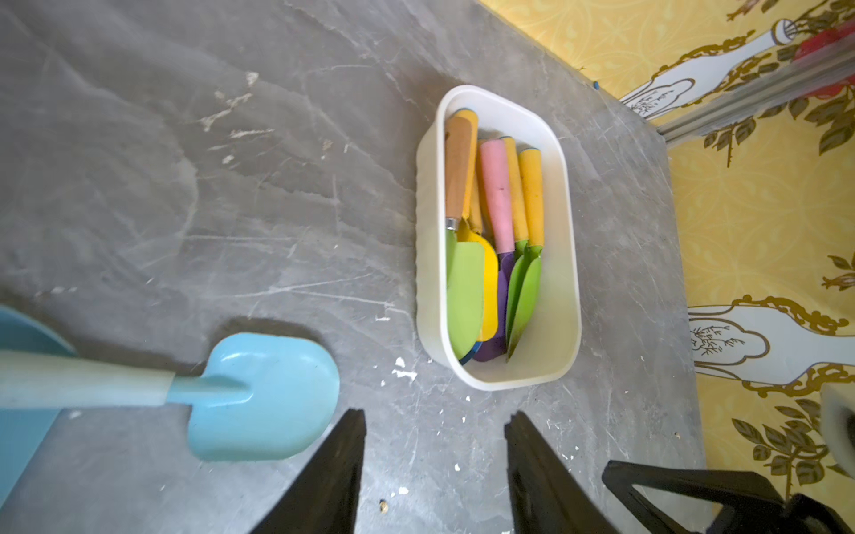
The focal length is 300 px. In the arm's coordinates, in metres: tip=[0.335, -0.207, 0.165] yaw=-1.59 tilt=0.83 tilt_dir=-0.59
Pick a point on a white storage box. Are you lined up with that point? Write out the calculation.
White storage box: at (547, 349)
Where the gripper would land if it went straight down: (325, 368)
Error right in the picture ≈ 0.208 m
Error up in the picture ≈ 0.007 m
Picture right, in the arm's axes = (cos(yaw), sin(yaw)) = (cos(-1.59), sin(-1.59)) = (-0.019, -1.000)
Picture up, in the arm's axes = (-sin(yaw), cos(yaw)) = (1.000, -0.019)
Move = error right × picture right + error up × picture up = 0.208 × (-0.019, -1.000) + 0.007 × (1.000, -0.019) = (0.003, -0.208) m
Target = tip + move = (0.335, -0.207) + (0.003, -0.208) = (0.338, -0.415) m
Distance to move = √(0.003² + (-0.208)²) = 0.208 m
Lined up (within 0.02 m)? 0.208 ≥ 0.02, so no
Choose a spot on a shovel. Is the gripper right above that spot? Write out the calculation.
Shovel: at (262, 397)
Where the gripper would land if it went straight down: (325, 368)
Error right in the picture ≈ -0.040 m
Error up in the picture ≈ -0.016 m
Picture right, in the arm's axes = (cos(yaw), sin(yaw)) = (cos(-1.59), sin(-1.59)) = (-0.019, -1.000)
Picture up, in the arm's axes = (-sin(yaw), cos(yaw)) = (1.000, -0.019)
Move = error right × picture right + error up × picture up = -0.040 × (-0.019, -1.000) + (-0.016) × (1.000, -0.019) = (-0.015, 0.040) m
Target = tip + move = (0.335, -0.207) + (-0.015, 0.040) = (0.320, -0.167) m
Distance to move = √((-0.015)² + 0.040²) = 0.043 m
Lined up (within 0.02 m)? 0.043 ≥ 0.02, so no
